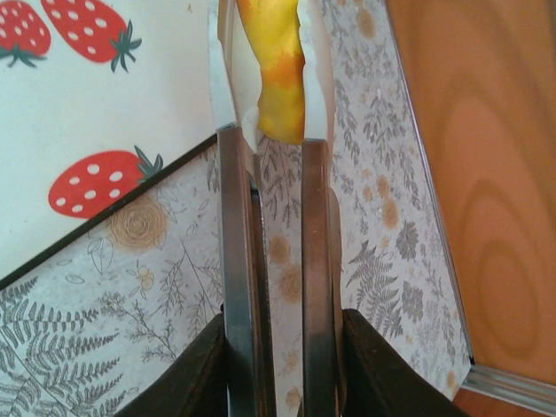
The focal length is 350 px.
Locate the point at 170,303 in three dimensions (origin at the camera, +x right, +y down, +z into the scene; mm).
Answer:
(-86, 76, 274)

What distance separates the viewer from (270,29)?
0.389ft

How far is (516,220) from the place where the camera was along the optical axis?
1.734 feet

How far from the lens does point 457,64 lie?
0.51 meters

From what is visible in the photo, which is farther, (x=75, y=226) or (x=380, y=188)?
(x=380, y=188)

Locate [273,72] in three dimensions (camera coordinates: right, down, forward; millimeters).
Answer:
(-2, -48, 122)

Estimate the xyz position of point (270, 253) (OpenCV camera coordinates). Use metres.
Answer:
(-0.007, 0.044, 0.342)

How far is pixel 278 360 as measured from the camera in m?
0.34

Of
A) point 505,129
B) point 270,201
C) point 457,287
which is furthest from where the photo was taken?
point 457,287

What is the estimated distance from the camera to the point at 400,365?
0.203 ft

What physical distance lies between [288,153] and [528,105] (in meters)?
0.36

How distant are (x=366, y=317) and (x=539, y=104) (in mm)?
366

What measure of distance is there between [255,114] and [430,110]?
1.720ft

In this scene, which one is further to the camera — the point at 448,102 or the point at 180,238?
the point at 448,102

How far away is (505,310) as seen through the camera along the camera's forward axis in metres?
0.59

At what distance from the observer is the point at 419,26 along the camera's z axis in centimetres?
52.0

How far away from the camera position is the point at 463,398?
62.3 cm

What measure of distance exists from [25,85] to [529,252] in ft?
2.14

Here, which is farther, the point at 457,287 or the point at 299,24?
the point at 457,287

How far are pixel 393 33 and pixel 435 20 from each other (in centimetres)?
6.3

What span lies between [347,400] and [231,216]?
2.05 inches

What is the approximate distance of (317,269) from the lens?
3.30 inches

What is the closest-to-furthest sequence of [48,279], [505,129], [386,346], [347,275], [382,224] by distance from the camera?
[386,346] < [48,279] < [347,275] < [382,224] < [505,129]
